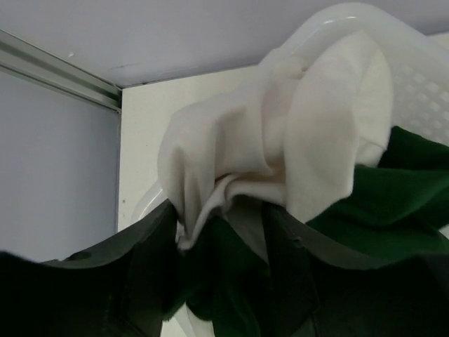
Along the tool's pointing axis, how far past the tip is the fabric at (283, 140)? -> That'd be 0.006 meters.
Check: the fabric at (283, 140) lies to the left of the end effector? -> Nope.
